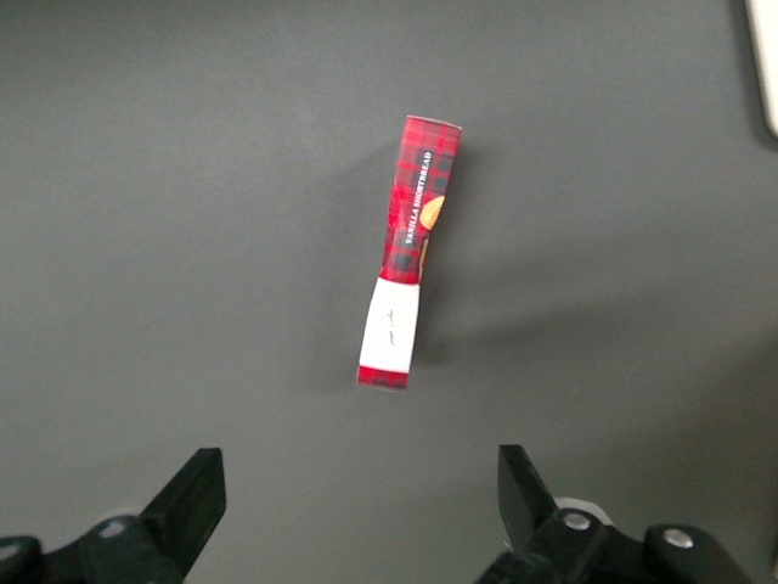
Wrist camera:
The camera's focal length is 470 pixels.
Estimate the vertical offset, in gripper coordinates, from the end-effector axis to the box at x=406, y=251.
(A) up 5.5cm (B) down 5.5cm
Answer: A
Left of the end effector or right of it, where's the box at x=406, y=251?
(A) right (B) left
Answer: A
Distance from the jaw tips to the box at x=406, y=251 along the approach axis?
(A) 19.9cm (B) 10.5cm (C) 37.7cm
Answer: A
